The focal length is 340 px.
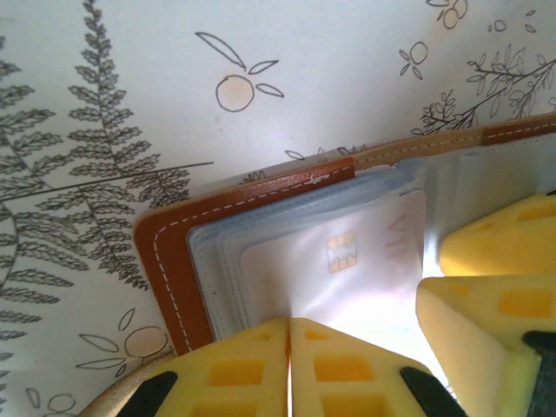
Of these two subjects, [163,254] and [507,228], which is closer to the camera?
[163,254]

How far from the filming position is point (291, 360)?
67mm

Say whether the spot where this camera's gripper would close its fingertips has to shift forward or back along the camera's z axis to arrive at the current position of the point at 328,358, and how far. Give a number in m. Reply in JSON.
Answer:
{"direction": "back", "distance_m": 0.024}

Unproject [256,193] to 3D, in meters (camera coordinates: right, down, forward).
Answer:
(-0.006, -0.004, 0.083)

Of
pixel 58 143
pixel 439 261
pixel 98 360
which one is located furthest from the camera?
pixel 439 261

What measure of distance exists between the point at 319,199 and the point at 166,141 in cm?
3.9

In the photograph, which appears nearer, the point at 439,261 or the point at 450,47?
the point at 450,47

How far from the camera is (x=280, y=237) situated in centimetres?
8.3

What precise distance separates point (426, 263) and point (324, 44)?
0.08 meters

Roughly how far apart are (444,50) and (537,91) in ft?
0.16

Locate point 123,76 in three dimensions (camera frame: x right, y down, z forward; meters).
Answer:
(-0.030, -0.026, 0.064)

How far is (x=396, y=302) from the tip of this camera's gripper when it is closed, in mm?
36

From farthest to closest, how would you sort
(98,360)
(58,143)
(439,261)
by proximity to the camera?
(439,261)
(98,360)
(58,143)

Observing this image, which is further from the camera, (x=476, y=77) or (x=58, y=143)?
(x=476, y=77)

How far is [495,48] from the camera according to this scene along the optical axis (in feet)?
0.33

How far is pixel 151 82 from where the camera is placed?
0.219ft

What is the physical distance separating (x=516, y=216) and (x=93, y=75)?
0.395 feet

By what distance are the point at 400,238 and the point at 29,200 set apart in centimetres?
9.0

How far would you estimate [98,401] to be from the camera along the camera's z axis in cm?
8.8

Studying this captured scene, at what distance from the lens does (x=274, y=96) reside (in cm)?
7.8

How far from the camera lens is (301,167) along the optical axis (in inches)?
3.46

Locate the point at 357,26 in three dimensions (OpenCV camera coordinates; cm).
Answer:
(1.8, -4.4, 8.0)

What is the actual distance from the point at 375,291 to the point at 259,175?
1.96 inches

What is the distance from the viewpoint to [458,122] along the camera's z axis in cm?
10.6

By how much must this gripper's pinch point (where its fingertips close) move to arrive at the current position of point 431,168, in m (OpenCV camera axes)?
(0.043, -0.046, 0.006)

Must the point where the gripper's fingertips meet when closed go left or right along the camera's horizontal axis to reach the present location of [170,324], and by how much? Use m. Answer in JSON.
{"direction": "left", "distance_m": 0.030}

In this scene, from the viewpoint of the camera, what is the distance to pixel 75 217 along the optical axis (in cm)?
7.0
